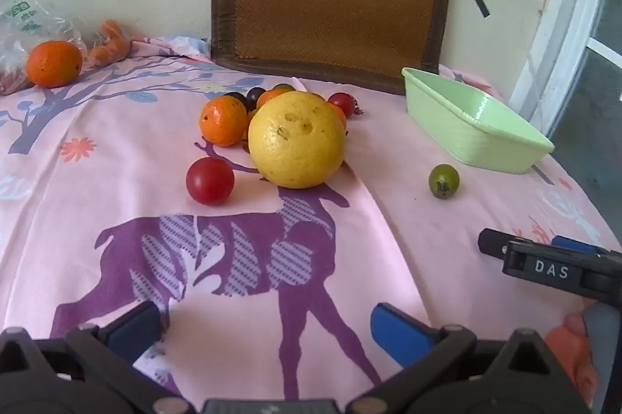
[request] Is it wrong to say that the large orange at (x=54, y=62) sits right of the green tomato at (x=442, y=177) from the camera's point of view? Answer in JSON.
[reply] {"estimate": "yes"}
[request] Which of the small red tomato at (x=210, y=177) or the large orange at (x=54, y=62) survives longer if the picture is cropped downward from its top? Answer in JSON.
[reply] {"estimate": "the small red tomato"}
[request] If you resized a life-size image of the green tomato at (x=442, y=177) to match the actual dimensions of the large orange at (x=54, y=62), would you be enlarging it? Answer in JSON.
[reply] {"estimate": "yes"}
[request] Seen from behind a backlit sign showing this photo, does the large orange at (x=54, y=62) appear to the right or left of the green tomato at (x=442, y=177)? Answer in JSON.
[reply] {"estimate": "right"}
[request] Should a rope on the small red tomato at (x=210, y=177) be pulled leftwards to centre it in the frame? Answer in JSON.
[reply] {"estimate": "no"}
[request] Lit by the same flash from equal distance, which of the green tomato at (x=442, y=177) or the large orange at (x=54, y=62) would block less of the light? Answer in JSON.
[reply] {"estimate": "the green tomato"}
